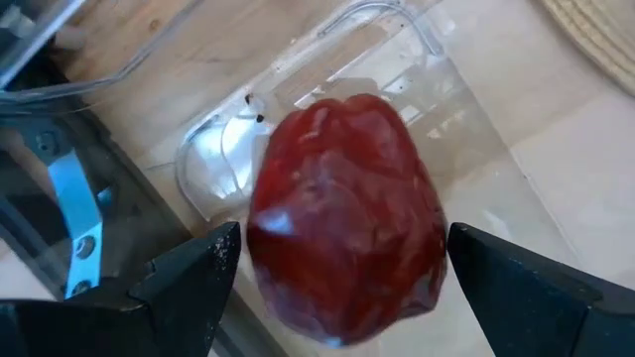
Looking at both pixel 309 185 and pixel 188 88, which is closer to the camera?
pixel 309 185

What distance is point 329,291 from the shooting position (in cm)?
8.5

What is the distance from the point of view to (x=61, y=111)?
154 mm

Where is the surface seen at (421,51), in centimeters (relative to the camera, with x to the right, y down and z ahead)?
(4.7, -6.1, 14.9)

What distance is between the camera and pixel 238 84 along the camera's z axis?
0.520ft

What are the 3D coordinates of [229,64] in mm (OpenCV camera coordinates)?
(-44, -57, 156)

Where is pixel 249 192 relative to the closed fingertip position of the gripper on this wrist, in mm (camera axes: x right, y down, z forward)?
(-47, -13, 62)

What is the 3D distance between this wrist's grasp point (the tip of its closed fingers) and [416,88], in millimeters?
85

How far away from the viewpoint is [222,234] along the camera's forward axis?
9.2cm

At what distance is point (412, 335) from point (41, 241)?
0.670 ft

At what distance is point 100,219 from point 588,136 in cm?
22.6

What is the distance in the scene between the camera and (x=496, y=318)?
0.272 feet

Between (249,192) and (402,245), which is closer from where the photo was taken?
(402,245)

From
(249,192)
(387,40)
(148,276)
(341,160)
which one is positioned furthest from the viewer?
(249,192)

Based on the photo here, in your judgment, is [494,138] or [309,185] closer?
[309,185]

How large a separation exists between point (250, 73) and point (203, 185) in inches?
2.50

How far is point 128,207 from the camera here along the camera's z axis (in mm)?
150

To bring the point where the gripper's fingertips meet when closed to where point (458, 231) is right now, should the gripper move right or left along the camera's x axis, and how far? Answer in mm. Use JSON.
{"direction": "right", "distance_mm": 33}

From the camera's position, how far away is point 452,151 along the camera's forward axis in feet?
0.523

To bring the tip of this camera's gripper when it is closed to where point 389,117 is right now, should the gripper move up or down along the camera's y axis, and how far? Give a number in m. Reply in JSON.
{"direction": "up", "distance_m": 0.038}

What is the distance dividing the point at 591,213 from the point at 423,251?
134 mm

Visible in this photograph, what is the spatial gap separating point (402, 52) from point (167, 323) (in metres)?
0.142

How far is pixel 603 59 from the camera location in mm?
145

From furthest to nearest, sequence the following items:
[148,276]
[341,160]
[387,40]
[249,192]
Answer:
1. [249,192]
2. [387,40]
3. [341,160]
4. [148,276]

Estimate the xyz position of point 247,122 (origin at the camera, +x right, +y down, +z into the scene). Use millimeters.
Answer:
(-36, -30, 162)

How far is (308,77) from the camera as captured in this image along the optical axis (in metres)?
0.155

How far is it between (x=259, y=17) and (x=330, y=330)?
137 millimetres
